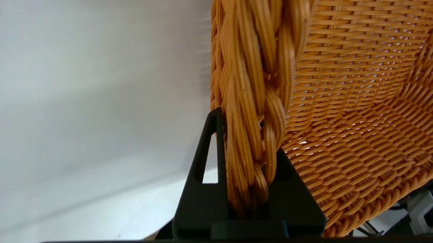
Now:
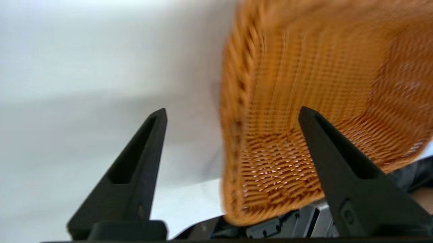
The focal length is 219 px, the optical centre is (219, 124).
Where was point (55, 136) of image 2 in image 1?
out of view
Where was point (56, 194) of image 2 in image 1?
out of view
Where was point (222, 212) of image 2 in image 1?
hidden
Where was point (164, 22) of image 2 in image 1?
out of view
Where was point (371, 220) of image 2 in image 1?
on the gripper
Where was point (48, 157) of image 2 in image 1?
out of view
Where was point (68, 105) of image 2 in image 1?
out of view
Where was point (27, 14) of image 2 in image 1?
out of view
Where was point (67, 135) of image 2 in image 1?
out of view
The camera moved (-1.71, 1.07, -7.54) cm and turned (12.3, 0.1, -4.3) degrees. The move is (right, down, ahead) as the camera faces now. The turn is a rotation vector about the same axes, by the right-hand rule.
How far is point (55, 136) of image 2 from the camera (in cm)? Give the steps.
In image 1: out of view, so can't triangulate
Depth by eye ≈ 18.7 cm
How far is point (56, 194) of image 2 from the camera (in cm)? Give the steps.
In image 1: out of view, so can't triangulate
Depth by eye ≈ 21.0 cm
